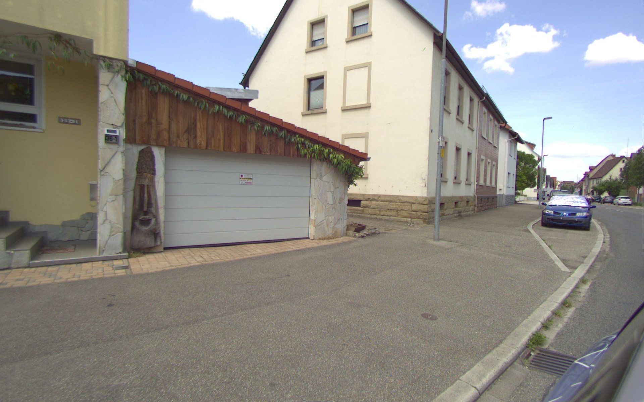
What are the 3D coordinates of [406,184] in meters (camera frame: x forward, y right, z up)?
(13.20, 3.51, 0.47)

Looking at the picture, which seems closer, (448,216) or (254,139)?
(254,139)

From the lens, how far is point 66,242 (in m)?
6.36

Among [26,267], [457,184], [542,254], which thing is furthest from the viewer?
[457,184]

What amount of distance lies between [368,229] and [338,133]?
255 inches

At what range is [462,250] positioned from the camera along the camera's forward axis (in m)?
7.59

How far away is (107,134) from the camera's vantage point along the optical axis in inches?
216

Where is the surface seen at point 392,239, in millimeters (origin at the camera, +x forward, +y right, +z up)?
(8726, 1966, -1053)

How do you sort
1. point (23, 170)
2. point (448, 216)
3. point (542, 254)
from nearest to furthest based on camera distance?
point (23, 170) → point (542, 254) → point (448, 216)

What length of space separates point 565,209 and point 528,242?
661 cm

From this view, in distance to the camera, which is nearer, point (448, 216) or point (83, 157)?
point (83, 157)

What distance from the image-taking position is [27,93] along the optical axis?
6202 millimetres

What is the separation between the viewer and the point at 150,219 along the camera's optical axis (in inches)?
242

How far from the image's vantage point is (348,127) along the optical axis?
48.1ft

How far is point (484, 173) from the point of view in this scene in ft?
72.1

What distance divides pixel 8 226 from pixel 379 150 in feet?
37.7

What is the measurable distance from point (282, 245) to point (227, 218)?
135 centimetres

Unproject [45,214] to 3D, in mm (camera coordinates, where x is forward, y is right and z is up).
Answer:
(6215, -5081, -313)

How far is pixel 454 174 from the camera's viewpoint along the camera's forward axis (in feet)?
51.3

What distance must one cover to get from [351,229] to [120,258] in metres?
5.76

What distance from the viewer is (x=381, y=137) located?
45.2ft

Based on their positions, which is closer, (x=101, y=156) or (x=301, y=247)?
(x=101, y=156)

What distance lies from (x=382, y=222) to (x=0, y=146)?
35.2 ft
